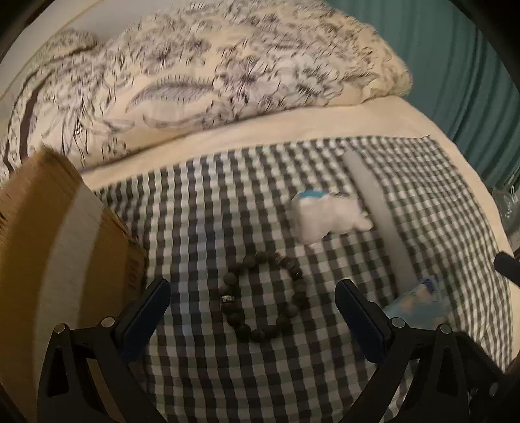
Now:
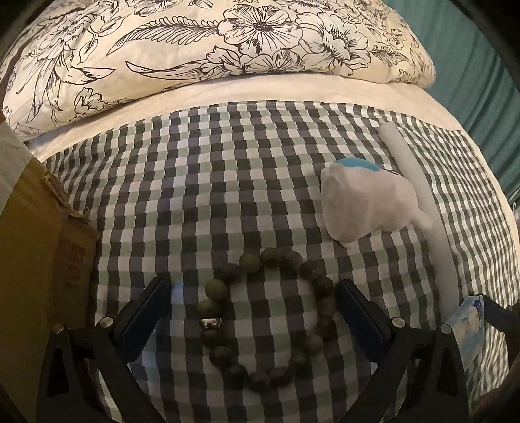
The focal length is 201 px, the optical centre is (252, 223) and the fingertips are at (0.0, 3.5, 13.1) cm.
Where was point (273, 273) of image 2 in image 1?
[264, 267]
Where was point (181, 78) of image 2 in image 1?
[189, 129]
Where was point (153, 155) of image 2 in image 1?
[178, 195]
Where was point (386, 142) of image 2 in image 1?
[347, 166]
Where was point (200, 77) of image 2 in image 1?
[203, 126]
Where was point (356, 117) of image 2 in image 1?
[324, 150]
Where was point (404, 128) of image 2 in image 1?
[368, 149]
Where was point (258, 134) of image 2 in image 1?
[251, 175]
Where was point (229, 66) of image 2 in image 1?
[225, 116]
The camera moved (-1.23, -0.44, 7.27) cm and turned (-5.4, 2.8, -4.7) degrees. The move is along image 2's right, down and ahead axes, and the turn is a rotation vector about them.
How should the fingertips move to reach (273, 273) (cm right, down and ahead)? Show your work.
Same point in image 1: (264, 267)
Lens distortion: small
Corrected for the turn = (264, 267) rotated by (5.4, -2.8, 4.7) degrees = (251, 248)
Parallax in y = 248 − 273 = -25 px
Pixels from centre = 248 − 223 = 25 px
Depth = (focal length × move down − pixels from centre × move ahead) / parallax = (201 × (-0.44) − 25 × 7.27) / (-25) = (-88.44 − 181.75) / (-25) = -270.19 / (-25) = 10.8 cm
Right of the camera = (x − centre x) × depth / focal length = (273 − 252) × 10.8 / 201 = 1.1 cm
Down from the camera = (y − centre y) × depth / focal length = (273 − 223) × 10.8 / 201 = 2.7 cm
Offset = (right, down, depth) − fingertips = (1.1, 2.7, 10.8) − (0.0, 3.5, 13.1) = (1.1, -0.8, -2.3) cm
Between the fingers? maybe
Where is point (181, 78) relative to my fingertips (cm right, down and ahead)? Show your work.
Same point in image 1: (189, 129)
Lens distortion: too large to triangulate
Estimated depth ≈ 18.9 cm
Right of the camera ≈ -8.7 cm
Down from the camera ≈ -17.8 cm
Offset = (right, down, depth) − fingertips = (-8.7, -17.8, 18.9) − (0.0, 3.5, 13.1) = (-8.7, -21.3, 5.8) cm
Between the fingers? no
